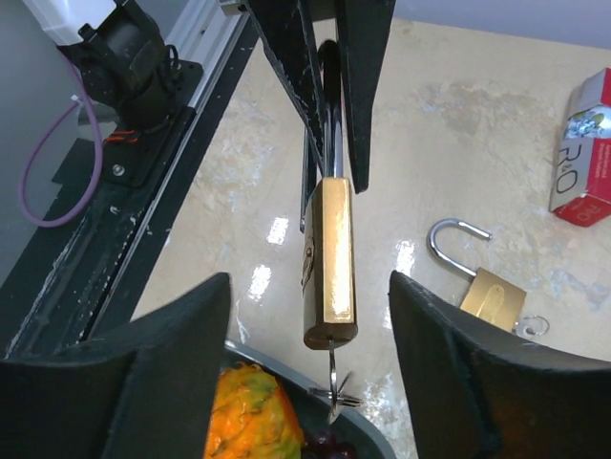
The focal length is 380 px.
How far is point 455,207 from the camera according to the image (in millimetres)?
419

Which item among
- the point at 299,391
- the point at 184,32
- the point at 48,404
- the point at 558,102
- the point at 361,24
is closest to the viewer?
the point at 48,404

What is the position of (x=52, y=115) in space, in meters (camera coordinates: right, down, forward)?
(-0.347, -0.159, 0.492)

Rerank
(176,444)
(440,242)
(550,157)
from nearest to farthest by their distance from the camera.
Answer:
1. (176,444)
2. (440,242)
3. (550,157)

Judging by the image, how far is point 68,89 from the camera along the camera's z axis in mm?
509

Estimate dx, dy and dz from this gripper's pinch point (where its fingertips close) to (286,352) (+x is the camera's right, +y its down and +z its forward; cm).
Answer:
(-2.4, 9.7, 21.8)

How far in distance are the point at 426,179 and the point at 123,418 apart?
0.414m

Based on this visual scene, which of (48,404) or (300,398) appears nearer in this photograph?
(48,404)

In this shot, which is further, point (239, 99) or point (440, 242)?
point (239, 99)

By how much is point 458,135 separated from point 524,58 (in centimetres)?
16.2

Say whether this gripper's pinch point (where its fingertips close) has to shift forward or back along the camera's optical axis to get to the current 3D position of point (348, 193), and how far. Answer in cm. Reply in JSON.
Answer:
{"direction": "back", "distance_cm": 3.3}

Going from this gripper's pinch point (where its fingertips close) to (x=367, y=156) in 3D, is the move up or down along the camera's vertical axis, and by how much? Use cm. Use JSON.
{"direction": "up", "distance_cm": 5.0}

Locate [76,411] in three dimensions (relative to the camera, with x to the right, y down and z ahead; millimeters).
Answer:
(-35, 26, 55)

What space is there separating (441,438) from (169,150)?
1.492ft

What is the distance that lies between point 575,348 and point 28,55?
2.561ft

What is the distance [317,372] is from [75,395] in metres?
0.326

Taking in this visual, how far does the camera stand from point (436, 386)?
3.63 inches

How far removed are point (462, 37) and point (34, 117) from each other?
1.940ft

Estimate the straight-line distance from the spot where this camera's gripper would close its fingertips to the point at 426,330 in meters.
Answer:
0.059

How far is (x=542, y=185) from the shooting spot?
0.423 m

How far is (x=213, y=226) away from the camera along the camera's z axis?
16.75 inches

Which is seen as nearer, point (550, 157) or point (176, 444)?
point (176, 444)

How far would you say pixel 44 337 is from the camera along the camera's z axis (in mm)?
382

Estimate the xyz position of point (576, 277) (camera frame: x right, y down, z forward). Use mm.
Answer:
(270, 44, 381)

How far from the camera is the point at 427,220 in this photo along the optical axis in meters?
0.414

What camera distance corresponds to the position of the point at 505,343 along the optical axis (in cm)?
7.9

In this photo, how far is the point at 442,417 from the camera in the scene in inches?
3.49
